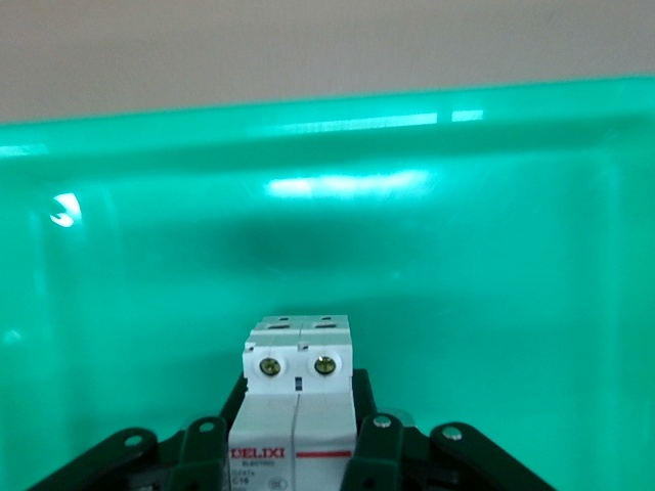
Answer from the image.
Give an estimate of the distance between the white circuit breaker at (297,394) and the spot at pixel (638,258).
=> 0.172 m
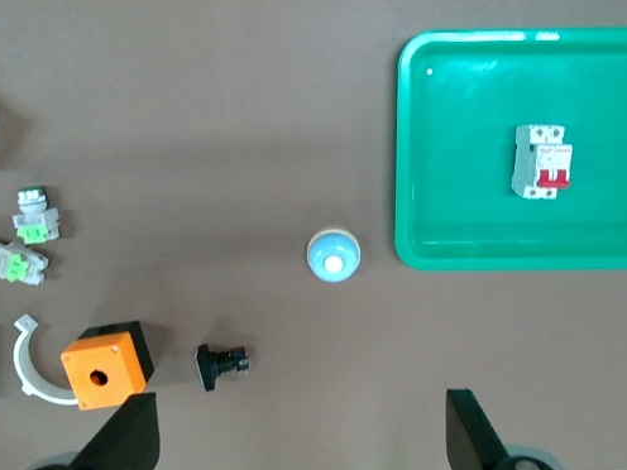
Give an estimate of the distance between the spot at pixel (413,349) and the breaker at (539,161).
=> 0.284 m
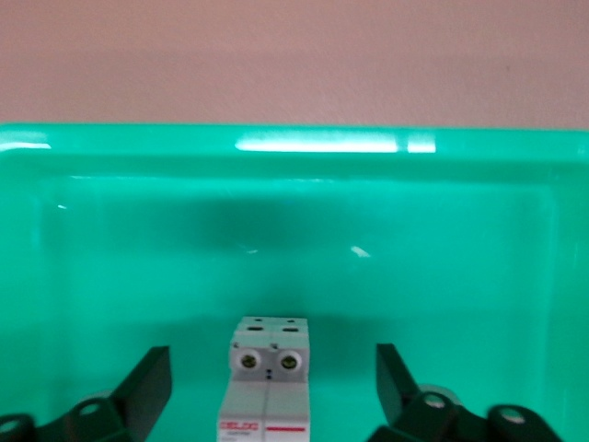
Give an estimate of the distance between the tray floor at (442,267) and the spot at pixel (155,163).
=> 0.164 m
